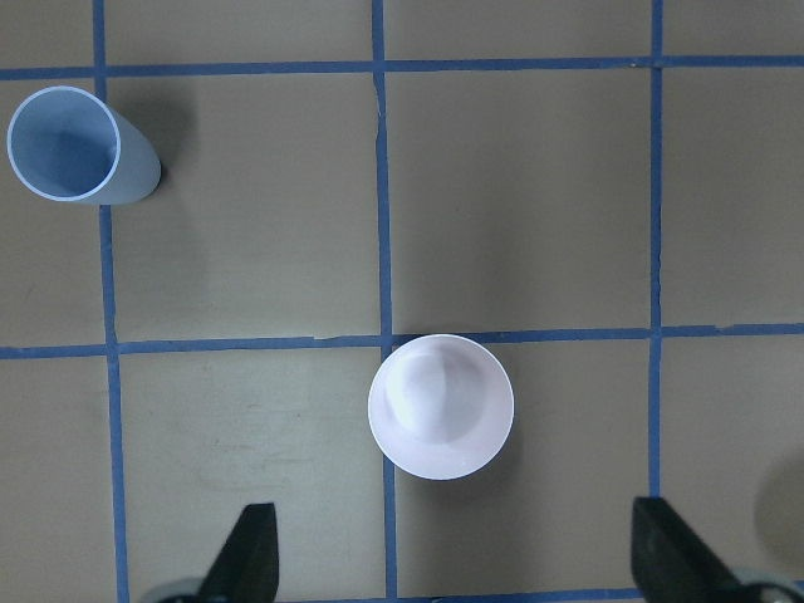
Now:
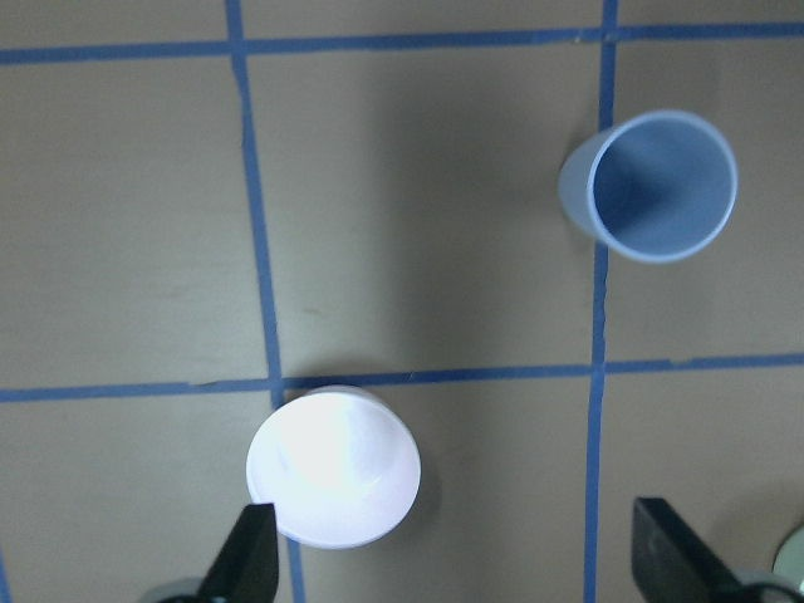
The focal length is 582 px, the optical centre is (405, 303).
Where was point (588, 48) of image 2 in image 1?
[641, 71]
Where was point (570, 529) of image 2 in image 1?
[636, 479]
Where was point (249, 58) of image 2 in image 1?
[387, 75]
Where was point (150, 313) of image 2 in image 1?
[287, 276]
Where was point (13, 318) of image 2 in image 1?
[172, 278]
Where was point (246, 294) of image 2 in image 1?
[367, 262]
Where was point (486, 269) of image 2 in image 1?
[563, 245]
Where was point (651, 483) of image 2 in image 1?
[704, 436]
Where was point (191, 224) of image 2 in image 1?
[327, 203]
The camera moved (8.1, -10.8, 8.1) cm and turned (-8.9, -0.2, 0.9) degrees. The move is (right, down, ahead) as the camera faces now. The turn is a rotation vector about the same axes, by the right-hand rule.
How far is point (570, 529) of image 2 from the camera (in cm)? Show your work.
In image 1: (636, 479)
Lens distortion: small
Corrected for the turn = (636, 479) rotated by (8.9, 0.2, -0.9) degrees = (633, 381)
Shift in y = 381 - 529 = -148 px
Pixels from centre = 381 - 303 = 78 px
Depth = (focal length × move down - pixels from centre × move ahead) / shift = (582 × (-10.8) - 78 × 8.1) / (-148) = (-6285.6 - 631.8) / (-148) = -6917.4 / (-148) = 46.7 cm
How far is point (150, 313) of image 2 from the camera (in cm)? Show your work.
In image 1: (287, 276)
Lens distortion: small
Corrected for the turn = (287, 276) rotated by (8.9, 0.2, -0.9) degrees = (286, 186)
Shift in x = 286 - 150 = 136 px
Pixels from centre = 286 - 405 = -119 px
Depth = (focal length × move right - pixels from centre × move ahead) / shift = (582 × 8.1 - (-119) × 8.1) / 136 = (4714.2 - (-963.9)) / 136 = 5678.1 / 136 = 41.8 cm
